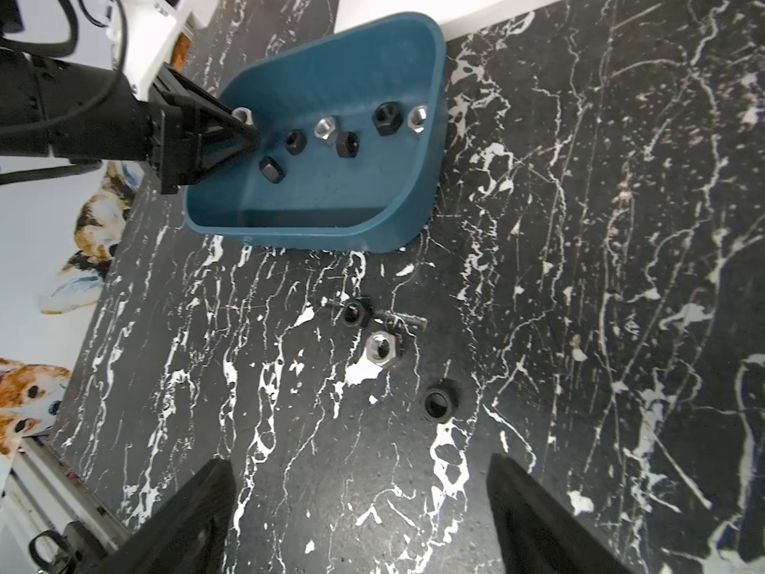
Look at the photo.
Centering the tool tip on the black nut seen at [386, 116] calls for a sideways translation of 2 cm to the right.
The silver nut seen at [382, 345] lies to the gripper's right.
Projected onto the approach axis, the distance from the fingertips to the silver nut seen at [382, 345] comes to 14 cm.
Depth-wise, along the approach, the black nut seen at [386, 116] lies in front of the fingers by 26 cm.
